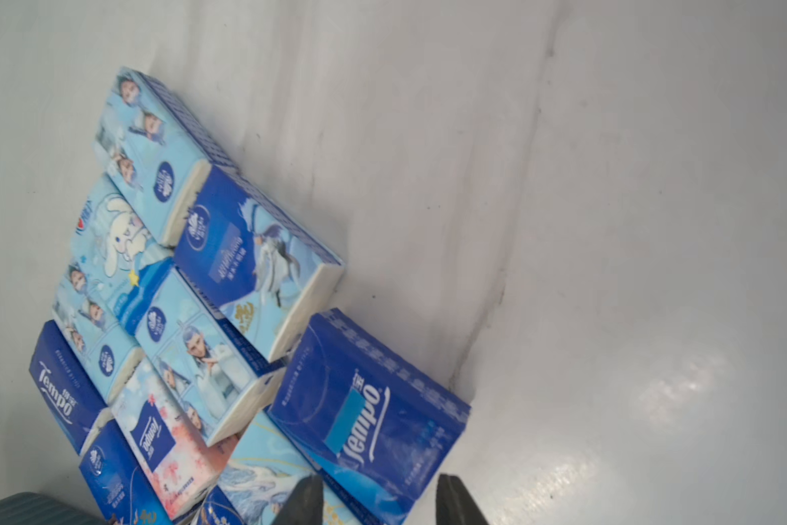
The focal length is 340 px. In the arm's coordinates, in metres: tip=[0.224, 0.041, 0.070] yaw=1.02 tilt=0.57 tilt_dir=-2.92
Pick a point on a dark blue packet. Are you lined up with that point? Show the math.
Dark blue packet: at (368, 414)
Where the gripper would land: (415, 443)
Gap right in the image ~ -0.019 m
Gap up in the image ~ 0.007 m
Image right, in the arm's axes = (cos(yaw), sin(yaw)) = (cos(1.02), sin(1.02)) = (0.523, 0.852)
Image up, in the arm's axes = (-sin(yaw), cos(yaw)) = (-0.852, 0.523)
Move = gap right * image right + gap up * image up = -0.019 * (0.523, 0.852) + 0.007 * (-0.852, 0.523) = (-0.016, -0.013) m
Target = tip + move = (0.224, 0.041) + (-0.016, -0.013) = (0.208, 0.028) m
Length of the move = sqrt((-0.016)**2 + (-0.013)**2) = 0.021 m
Lined up (within 0.02 m)? 0.021 >= 0.02, so no
